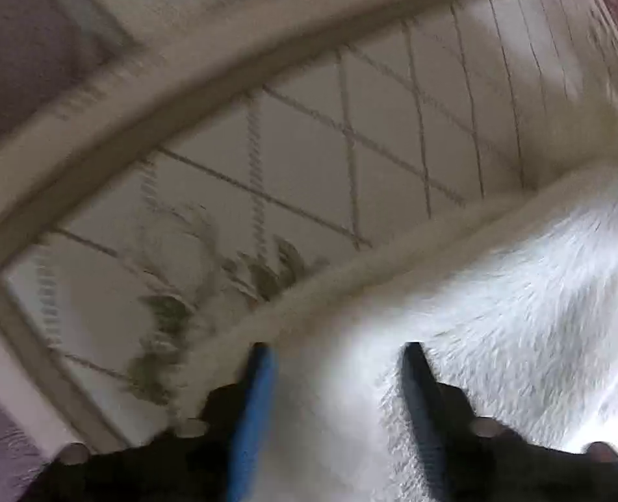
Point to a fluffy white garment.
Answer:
(494, 326)

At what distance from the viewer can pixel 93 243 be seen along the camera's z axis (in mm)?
192

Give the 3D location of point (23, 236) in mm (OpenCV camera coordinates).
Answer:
(-153, -8, 177)

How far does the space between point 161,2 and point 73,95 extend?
81 millimetres

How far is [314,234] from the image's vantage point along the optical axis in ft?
0.776

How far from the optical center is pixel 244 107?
226 mm

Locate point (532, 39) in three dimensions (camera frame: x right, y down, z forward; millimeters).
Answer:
(243, -236, 352)

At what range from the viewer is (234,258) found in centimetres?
21.9

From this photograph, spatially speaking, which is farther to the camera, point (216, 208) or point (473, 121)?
point (473, 121)

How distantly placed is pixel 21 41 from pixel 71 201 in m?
0.111

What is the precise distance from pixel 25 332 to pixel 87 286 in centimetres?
4.7

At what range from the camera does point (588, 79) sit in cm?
40.7

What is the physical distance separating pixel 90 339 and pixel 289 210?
13.3 centimetres

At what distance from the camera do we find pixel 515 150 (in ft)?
1.043

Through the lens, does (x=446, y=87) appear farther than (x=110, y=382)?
Yes

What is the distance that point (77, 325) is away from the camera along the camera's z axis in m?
0.186

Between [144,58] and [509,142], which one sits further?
[509,142]

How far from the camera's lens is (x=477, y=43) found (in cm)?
30.9

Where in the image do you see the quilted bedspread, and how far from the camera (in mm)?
[331,99], 247 mm
